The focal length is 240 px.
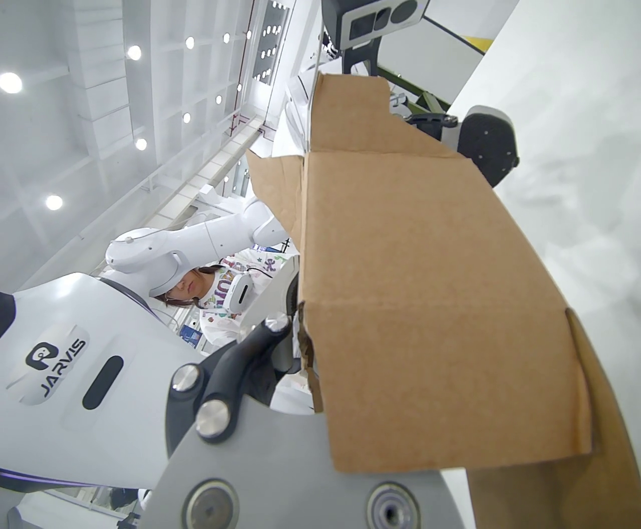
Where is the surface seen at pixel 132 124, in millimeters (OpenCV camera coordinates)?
(-3378, -2336, 4263)

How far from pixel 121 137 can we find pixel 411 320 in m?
5.678

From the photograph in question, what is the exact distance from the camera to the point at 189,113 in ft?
17.163

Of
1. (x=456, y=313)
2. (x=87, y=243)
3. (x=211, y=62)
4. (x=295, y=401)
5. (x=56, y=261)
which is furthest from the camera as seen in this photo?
(x=211, y=62)

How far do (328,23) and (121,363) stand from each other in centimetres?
45.0

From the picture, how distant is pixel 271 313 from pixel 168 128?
20.463 ft

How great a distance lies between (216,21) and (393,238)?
6.792 m

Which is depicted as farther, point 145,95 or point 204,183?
point 204,183

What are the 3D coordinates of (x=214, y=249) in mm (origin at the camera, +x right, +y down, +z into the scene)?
(-215, -2, 514)

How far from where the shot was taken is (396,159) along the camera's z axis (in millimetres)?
105

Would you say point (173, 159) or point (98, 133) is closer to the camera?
point (98, 133)

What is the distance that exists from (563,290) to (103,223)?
18.492 ft

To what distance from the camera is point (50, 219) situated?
3411 millimetres

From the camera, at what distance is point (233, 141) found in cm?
645.5

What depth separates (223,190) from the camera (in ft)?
20.358

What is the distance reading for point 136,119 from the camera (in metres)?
4.303

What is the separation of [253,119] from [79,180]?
4436 millimetres

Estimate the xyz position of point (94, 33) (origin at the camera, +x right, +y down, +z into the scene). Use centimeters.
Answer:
(-316.5, -312.4, 303.8)

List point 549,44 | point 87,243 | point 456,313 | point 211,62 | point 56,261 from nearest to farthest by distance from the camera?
point 456,313, point 549,44, point 56,261, point 87,243, point 211,62

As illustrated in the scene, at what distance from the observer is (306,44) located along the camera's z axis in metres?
5.261

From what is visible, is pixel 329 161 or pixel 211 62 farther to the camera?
pixel 211 62

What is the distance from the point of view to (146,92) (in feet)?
13.323

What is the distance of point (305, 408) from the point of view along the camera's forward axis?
508mm
